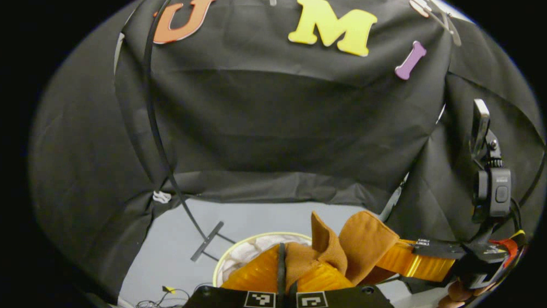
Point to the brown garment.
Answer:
(361, 243)

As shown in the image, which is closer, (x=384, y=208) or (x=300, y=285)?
(x=300, y=285)

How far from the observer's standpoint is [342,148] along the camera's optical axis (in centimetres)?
75.8

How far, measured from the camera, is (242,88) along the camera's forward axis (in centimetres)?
57.9

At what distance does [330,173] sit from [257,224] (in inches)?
19.94

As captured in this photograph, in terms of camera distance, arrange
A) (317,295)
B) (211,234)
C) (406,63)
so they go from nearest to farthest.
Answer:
(317,295) < (406,63) < (211,234)

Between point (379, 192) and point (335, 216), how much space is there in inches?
12.44

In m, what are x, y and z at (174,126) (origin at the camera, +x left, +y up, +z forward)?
(0.439, 0.146, 0.666)

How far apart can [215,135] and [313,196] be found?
65.0cm

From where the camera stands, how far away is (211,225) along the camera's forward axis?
2.740 ft

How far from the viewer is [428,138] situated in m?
0.622

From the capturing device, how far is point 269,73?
0.545 m

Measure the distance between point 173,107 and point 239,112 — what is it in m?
0.288

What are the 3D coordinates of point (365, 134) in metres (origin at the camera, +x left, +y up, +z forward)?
(-0.413, 0.108, 0.705)

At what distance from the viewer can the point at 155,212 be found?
805mm

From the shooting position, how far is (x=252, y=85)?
1.879 feet

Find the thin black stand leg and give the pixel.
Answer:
(159, 133)

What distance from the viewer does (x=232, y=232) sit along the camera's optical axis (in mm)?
809

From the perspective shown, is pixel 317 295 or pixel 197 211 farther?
pixel 197 211
